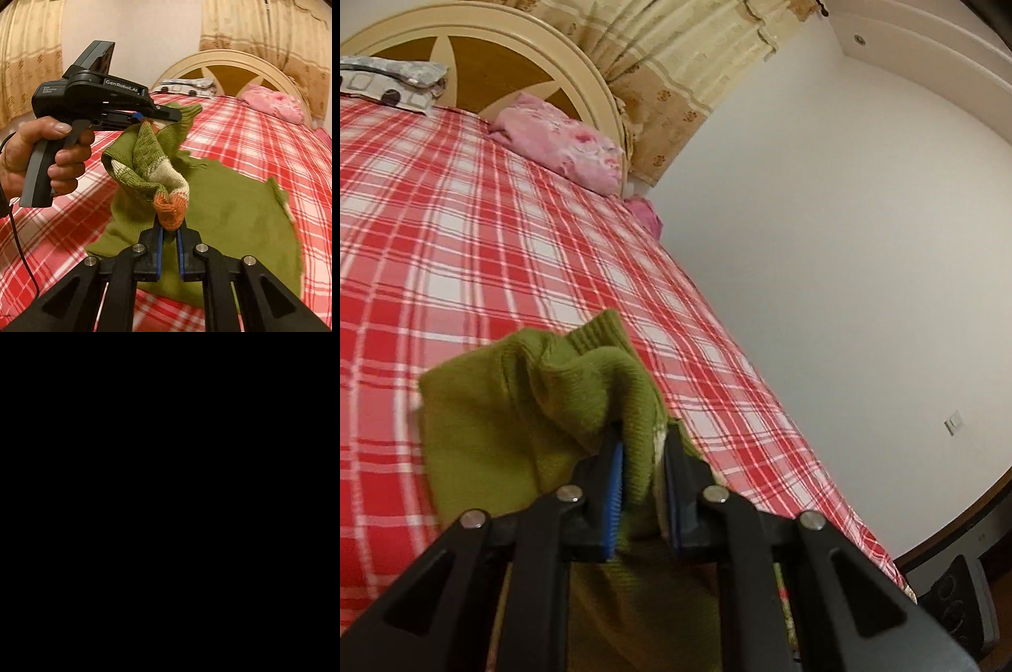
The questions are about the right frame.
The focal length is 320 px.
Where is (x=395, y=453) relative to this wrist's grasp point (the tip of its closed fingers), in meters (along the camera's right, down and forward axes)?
(-0.167, 0.033, 0.007)

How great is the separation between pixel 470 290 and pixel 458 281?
0.83 inches

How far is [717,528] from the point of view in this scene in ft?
0.224

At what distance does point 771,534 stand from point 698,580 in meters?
0.033

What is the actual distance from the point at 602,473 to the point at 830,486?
0.725 meters

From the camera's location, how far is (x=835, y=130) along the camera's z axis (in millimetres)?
1243

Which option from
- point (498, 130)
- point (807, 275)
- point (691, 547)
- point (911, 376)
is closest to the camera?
point (691, 547)

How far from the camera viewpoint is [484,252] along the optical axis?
1.183 feet

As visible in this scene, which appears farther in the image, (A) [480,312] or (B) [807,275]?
(B) [807,275]

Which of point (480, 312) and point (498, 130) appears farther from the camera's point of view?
point (498, 130)

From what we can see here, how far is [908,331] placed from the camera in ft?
3.500

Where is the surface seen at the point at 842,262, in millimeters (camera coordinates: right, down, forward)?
(746, -330, 1247)

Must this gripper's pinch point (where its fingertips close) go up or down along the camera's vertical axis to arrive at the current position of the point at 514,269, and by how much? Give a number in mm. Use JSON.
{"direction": "up", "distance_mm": 135}

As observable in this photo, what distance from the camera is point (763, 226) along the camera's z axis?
58.22 inches

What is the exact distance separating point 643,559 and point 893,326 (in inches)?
54.57

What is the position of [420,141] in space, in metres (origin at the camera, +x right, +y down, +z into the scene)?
(-0.578, -0.477, 0.458)

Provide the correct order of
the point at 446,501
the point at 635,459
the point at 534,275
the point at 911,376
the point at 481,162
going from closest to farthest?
the point at 635,459, the point at 446,501, the point at 534,275, the point at 481,162, the point at 911,376

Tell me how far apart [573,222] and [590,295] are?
0.311 meters

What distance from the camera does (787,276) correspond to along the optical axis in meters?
1.402

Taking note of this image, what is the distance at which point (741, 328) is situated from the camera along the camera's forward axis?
152.3 cm

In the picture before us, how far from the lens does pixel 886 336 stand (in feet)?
3.669

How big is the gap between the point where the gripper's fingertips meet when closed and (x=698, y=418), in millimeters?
328

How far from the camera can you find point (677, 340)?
577 millimetres

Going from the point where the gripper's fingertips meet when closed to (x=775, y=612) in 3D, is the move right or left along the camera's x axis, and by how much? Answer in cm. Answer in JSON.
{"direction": "right", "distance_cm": 3.4}

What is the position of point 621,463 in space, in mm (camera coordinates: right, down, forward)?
(-16, 39, 91)

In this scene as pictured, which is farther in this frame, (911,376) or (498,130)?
(911,376)

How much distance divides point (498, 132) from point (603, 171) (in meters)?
0.434
